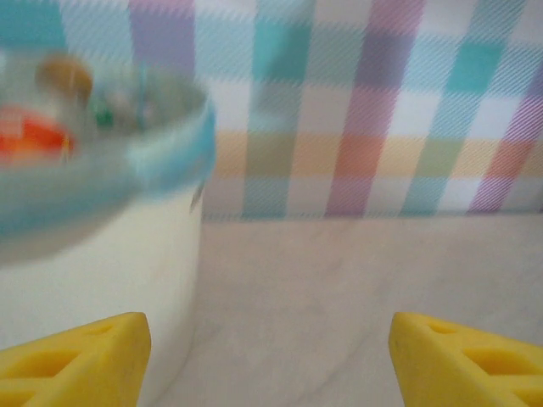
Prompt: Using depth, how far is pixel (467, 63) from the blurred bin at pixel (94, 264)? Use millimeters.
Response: 653 mm.

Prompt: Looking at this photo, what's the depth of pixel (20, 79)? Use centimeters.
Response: 33.0 cm.

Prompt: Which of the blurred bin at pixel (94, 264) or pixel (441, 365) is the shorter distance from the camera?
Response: Pixel (441, 365).

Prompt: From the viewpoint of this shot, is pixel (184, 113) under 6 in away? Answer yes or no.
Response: No.

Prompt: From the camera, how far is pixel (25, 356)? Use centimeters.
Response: 6.7 cm.

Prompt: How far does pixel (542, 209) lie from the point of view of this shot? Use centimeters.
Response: 81.2 cm.

